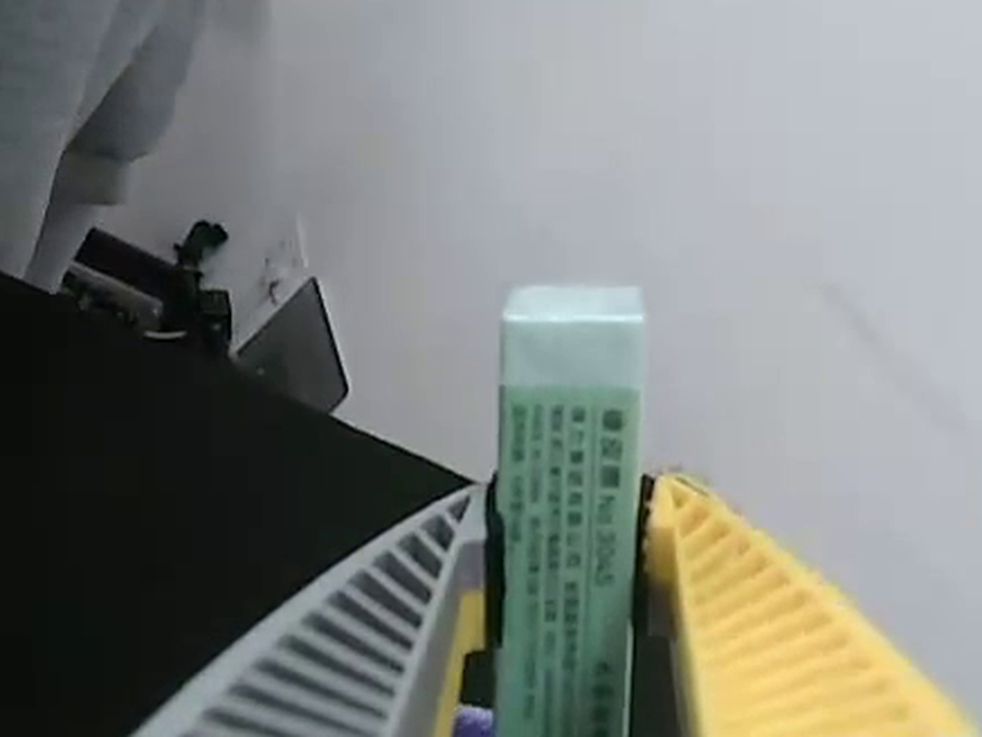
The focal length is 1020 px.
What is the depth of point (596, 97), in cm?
111.7
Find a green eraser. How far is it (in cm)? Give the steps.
Pixel: (567, 535)
Edges: (503, 531), (638, 535)
Apparent span = sqrt((638 - 503)**2 + (535 - 531)**2) = 135 px
True span ~ 1.6 cm
Distance = focal length * true span / apparent span = 1020 * 1.6 / 135 = 12.1 cm
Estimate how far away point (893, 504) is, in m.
0.75
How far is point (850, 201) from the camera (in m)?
0.87
